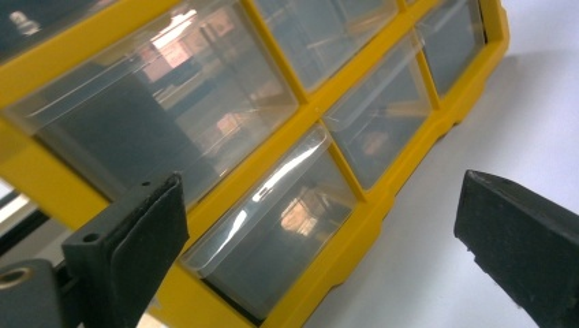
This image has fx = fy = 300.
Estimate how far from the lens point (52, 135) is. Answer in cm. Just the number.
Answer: 11.9
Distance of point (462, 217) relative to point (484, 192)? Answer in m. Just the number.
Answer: 0.013
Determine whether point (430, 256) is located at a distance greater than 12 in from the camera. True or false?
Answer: False.
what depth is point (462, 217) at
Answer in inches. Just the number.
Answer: 3.5
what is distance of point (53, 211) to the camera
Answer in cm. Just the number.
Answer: 11.8
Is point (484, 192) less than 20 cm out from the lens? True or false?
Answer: True.
